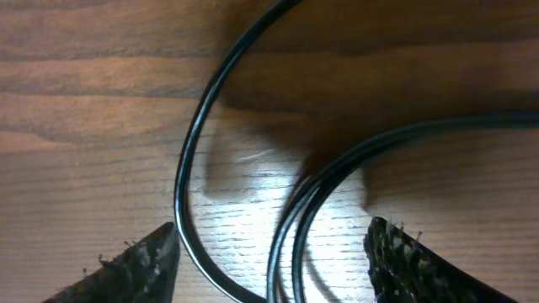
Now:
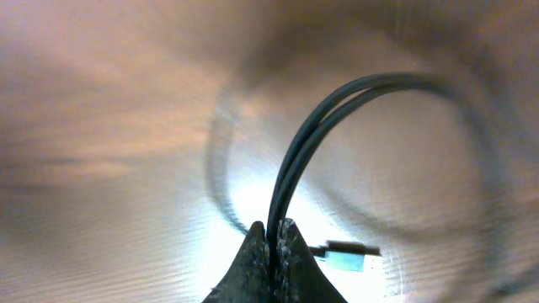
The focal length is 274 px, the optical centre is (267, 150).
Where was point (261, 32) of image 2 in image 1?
out of view
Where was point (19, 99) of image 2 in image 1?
out of view
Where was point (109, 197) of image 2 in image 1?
[37, 190]
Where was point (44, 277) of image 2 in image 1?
out of view
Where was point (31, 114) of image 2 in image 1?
out of view
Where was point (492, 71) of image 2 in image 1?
out of view
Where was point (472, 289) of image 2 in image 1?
out of view
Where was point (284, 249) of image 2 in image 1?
on the gripper
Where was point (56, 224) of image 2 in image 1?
out of view
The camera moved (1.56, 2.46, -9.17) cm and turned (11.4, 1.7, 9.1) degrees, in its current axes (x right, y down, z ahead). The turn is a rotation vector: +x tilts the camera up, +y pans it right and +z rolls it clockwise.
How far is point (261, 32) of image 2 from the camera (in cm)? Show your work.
Same point in image 1: out of view, so can't triangulate
Depth by eye: about 18.2 cm
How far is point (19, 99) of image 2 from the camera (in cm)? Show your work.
Same point in image 1: out of view, so can't triangulate
Depth by eye: about 20.5 cm
